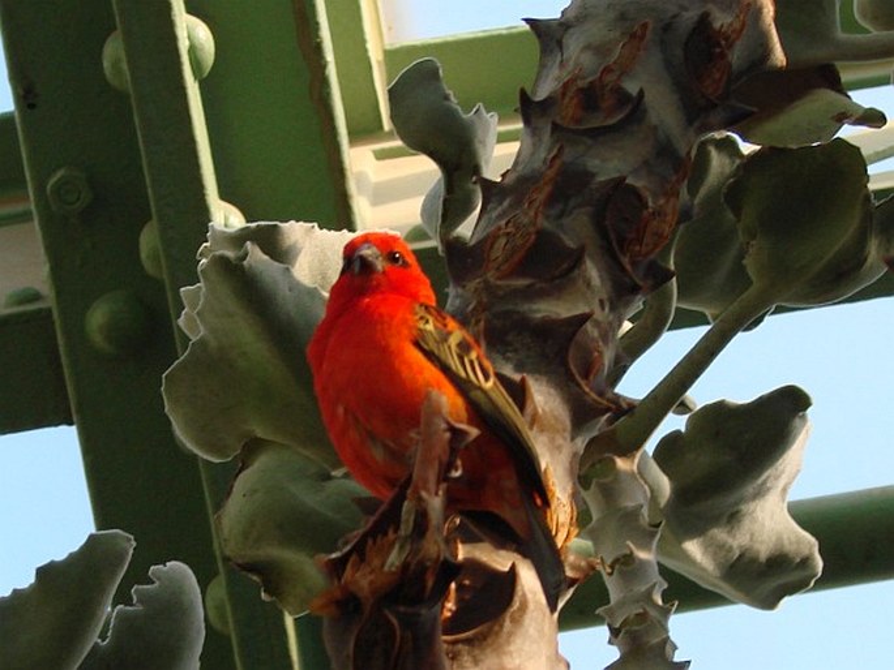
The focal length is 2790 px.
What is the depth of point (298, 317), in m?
0.754
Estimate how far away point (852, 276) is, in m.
0.791
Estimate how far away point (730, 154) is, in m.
0.826
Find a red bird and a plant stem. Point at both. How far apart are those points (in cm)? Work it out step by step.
Red bird: at (397, 381), depth ≈ 81.6 cm
Plant stem: at (683, 376), depth ≈ 75.4 cm
Offset across the image ≈ 7.8 cm
Depth offset = 81.6 − 75.4 = 6.2 cm
Total distance = √(offset across the image² + depth offset²) = √(7.8² + 6.2²) = 10.0 cm
